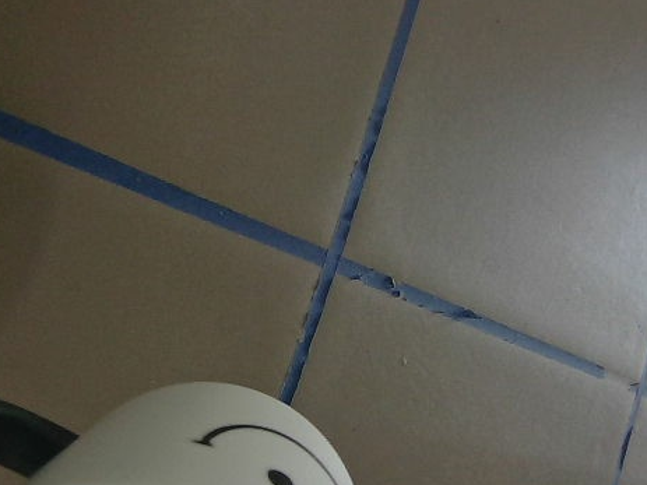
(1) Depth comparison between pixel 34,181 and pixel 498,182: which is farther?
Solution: pixel 498,182
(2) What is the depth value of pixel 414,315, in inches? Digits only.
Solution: 16.0
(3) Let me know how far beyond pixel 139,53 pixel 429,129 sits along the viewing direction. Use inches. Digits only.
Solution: 4.4
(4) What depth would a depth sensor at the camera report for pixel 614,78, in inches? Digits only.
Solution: 20.1
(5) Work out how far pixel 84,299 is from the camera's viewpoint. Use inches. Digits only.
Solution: 11.1
